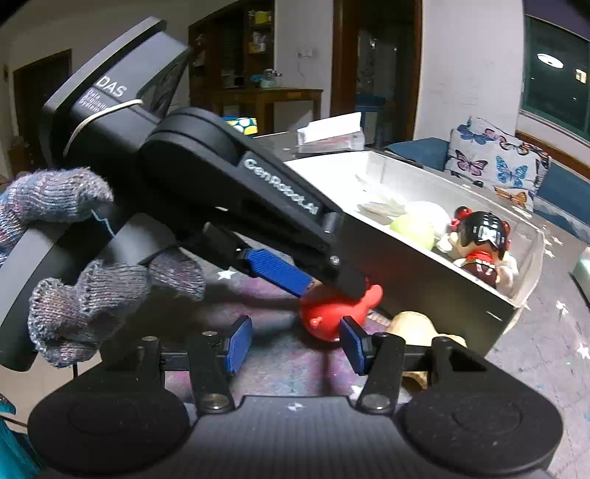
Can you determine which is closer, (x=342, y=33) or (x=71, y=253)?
(x=71, y=253)

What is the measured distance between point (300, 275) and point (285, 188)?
11.1 centimetres

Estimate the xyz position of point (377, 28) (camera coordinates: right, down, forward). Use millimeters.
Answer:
(1158, -3202, 2749)

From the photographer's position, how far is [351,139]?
0.496 m

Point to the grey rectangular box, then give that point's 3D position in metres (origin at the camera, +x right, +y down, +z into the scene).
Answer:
[424, 273], at (0.087, 0.012, 0.170)

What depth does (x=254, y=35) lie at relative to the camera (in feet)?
8.484

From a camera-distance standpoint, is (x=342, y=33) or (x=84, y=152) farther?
(x=342, y=33)

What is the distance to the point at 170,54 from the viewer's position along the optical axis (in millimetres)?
95

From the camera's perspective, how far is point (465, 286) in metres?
0.147

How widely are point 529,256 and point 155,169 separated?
34.8 cm

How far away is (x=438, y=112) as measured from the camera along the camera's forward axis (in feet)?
5.354

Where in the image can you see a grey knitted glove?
(92, 295)

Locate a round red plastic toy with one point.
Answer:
(334, 313)

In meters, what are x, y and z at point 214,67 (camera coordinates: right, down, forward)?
(-1.249, -2.921, 3.399)

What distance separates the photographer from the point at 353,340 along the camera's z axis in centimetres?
10.4

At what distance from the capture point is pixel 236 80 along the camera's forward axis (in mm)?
3518

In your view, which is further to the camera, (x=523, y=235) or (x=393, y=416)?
(x=523, y=235)

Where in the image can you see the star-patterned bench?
[546, 350]

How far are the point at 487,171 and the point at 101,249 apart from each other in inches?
66.09

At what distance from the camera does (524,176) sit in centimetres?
107.4

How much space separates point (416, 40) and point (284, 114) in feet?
5.346
